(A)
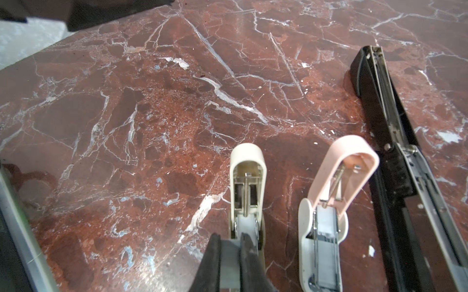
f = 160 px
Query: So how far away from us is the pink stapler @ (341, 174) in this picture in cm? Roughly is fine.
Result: 11
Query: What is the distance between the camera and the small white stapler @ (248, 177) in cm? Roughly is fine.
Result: 10
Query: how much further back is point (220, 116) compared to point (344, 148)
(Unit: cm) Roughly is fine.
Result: 10
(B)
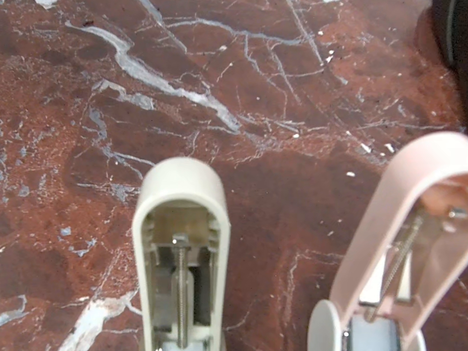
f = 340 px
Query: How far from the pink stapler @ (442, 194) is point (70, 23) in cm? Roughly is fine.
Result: 21
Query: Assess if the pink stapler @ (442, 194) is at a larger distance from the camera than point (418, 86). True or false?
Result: false
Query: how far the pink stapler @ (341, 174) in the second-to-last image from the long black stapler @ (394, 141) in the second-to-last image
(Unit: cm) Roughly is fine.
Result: 8
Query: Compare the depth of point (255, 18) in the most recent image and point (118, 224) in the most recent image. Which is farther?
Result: point (255, 18) in the most recent image
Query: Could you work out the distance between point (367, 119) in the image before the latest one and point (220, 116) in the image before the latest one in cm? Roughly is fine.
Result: 17
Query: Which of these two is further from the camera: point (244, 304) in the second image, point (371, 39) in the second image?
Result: point (371, 39) in the second image
